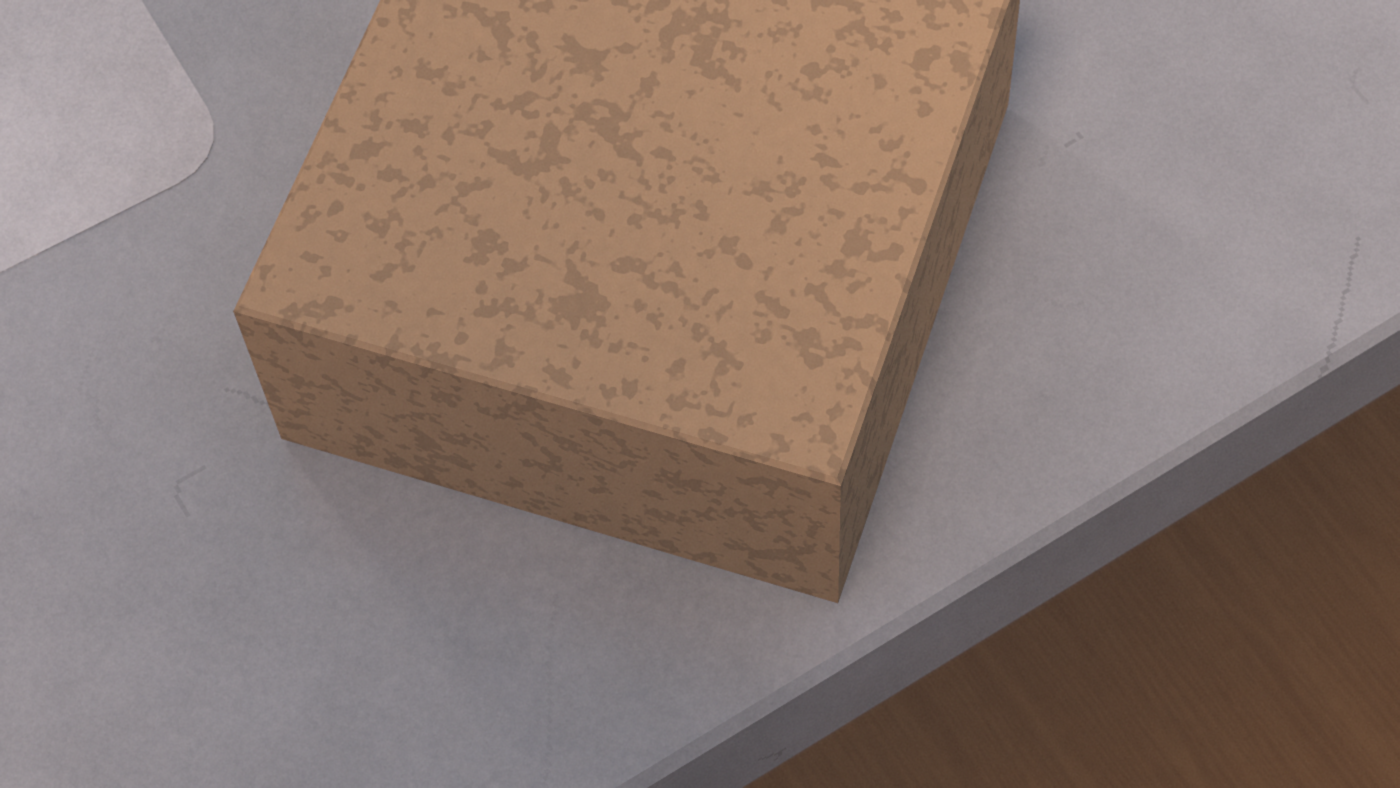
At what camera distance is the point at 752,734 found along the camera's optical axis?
43.7 cm

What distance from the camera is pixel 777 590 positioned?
441mm

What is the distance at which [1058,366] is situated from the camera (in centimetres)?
45.7

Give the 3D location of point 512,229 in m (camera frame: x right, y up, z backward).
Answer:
(-0.029, 0.025, -0.421)

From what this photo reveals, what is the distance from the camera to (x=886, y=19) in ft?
1.43

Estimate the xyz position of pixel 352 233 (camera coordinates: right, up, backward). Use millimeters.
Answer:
(-53, 24, -422)

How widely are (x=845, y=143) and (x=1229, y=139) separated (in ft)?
0.28

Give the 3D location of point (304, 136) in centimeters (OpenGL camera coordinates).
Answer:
(-6.9, 4.5, -48.4)

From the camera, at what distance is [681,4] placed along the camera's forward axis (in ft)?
1.44

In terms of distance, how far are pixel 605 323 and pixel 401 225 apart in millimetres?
36

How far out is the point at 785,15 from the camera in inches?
17.24

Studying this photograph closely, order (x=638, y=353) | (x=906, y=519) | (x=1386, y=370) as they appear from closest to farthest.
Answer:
1. (x=638, y=353)
2. (x=906, y=519)
3. (x=1386, y=370)

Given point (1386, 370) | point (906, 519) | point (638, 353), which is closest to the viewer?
point (638, 353)

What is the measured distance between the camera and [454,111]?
43.2 cm

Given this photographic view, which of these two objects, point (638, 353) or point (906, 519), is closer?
point (638, 353)

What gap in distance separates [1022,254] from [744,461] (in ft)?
0.28

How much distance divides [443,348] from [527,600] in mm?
50

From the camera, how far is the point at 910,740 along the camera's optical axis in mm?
1066

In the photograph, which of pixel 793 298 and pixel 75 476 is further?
pixel 75 476

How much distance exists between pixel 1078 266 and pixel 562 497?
9.8cm

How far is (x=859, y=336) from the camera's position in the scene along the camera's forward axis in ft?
1.35

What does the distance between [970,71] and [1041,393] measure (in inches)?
2.25

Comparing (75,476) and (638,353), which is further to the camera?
(75,476)
